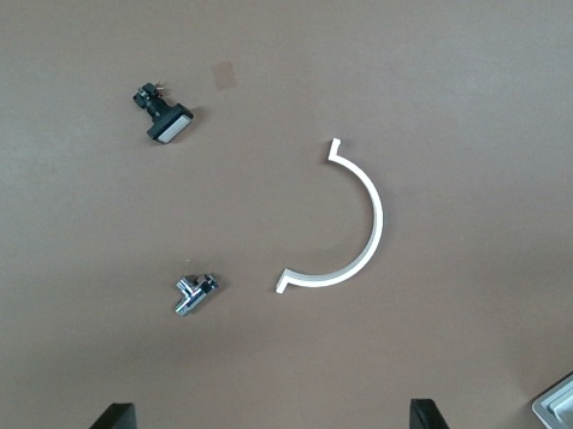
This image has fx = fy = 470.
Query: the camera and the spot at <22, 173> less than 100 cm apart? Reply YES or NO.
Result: YES
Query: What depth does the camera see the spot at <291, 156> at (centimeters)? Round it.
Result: Around 56 cm
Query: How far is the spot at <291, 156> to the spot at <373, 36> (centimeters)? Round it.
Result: Around 17 cm
